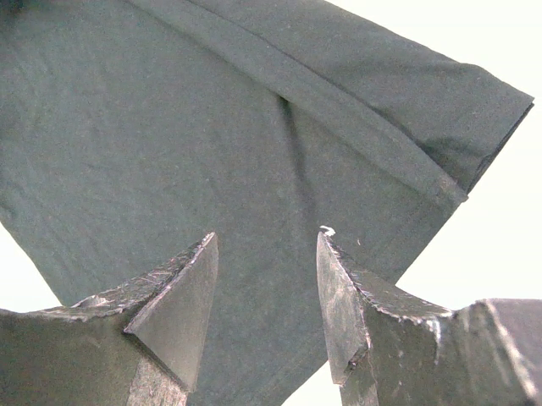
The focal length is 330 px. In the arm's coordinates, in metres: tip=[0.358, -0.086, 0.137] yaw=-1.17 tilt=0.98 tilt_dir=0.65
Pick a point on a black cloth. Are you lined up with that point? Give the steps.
Black cloth: at (164, 123)
Where the gripper would land, going straight down: (327, 232)
Gap right in the picture ≈ -0.161 m
Gap up in the picture ≈ 0.105 m
Picture right, in the arm's axes = (cos(yaw), sin(yaw)) = (cos(-1.17), sin(-1.17)) = (0.390, -0.921)
Picture up, in the arm's axes = (-sin(yaw), cos(yaw)) = (0.921, 0.390)
Move = gap right * picture right + gap up * picture up = -0.161 * (0.390, -0.921) + 0.105 * (0.921, 0.390) = (0.034, 0.189) m
New position = tip + move = (0.358, -0.086) + (0.034, 0.189) = (0.392, 0.103) m
Distance to move = sqrt(0.034^2 + 0.189^2) = 0.192 m
Lined up (within 0.02 m)? 0.192 >= 0.02, so no
